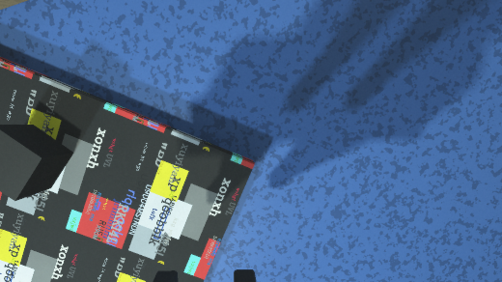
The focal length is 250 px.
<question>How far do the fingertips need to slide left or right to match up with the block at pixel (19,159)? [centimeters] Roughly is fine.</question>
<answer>Left by 10 centimeters.</answer>
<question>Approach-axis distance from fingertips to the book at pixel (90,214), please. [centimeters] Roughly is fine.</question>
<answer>6 centimeters.</answer>
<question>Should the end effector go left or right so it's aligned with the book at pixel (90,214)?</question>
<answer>Left.</answer>
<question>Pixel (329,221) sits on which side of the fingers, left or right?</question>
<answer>Right.</answer>
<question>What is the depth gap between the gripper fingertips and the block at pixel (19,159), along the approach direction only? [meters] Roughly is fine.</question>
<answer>0.03 meters.</answer>
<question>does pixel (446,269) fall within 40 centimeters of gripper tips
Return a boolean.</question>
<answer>True</answer>
